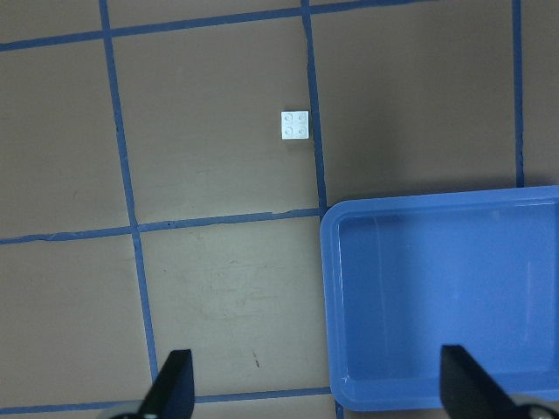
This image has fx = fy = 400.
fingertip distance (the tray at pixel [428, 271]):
15.3 in
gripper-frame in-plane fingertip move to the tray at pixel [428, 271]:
right: 6.6 in; down: 2.2 in
